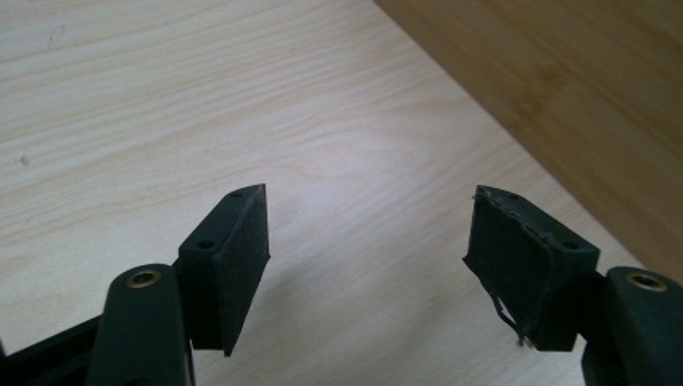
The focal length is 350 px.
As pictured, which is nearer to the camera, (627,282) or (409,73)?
(627,282)

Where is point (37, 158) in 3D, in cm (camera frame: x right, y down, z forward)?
(-11.9, -1.4, 13.6)

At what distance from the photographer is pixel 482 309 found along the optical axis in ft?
0.365

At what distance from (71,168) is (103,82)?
0.158ft

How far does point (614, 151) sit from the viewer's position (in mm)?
113

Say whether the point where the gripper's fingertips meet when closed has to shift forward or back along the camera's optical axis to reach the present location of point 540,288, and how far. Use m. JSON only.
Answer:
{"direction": "back", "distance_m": 0.043}

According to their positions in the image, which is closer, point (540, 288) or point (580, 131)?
point (540, 288)

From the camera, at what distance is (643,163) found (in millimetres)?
107

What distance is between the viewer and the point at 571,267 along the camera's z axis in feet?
0.219

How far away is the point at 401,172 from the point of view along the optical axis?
5.43 inches

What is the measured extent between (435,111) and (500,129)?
0.094ft

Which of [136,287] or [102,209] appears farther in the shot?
[102,209]

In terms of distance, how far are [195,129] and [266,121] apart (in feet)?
0.097

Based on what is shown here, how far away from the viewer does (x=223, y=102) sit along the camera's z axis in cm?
15.5

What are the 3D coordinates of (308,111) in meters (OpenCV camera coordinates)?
(-0.014, -0.036, 0.153)

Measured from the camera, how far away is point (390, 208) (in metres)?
0.129

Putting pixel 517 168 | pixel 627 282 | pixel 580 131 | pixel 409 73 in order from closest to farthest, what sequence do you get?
pixel 627 282, pixel 580 131, pixel 517 168, pixel 409 73

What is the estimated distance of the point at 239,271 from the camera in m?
0.076

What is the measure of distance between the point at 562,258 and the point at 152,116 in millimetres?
155

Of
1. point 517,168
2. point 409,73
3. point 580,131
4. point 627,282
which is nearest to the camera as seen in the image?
point 627,282

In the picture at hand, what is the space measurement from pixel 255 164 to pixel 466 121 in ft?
0.302

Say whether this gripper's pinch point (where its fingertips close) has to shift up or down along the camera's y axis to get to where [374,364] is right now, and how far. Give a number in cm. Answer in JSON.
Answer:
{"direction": "down", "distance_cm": 4.3}

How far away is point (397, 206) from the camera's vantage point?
130mm

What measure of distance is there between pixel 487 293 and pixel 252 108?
0.118 m

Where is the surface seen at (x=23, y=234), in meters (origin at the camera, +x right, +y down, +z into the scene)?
(-0.110, 0.014, 0.119)

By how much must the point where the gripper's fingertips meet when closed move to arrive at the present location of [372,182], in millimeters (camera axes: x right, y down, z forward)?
(2, -12, 22)

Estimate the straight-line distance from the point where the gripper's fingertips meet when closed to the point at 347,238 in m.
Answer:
0.015
